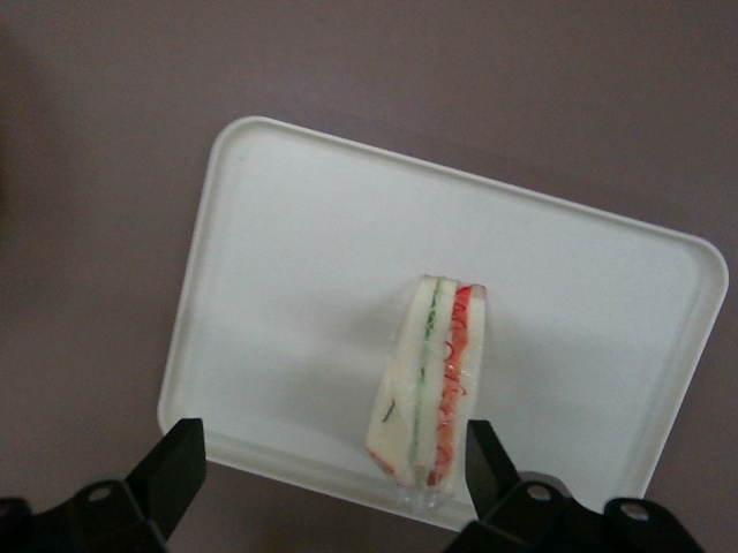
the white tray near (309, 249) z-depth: 0.337 metres
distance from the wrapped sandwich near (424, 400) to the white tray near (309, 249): 0.140 metres
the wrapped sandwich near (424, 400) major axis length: 0.142 metres
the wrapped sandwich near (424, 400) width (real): 0.060 metres
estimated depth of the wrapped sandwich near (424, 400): 0.273 metres
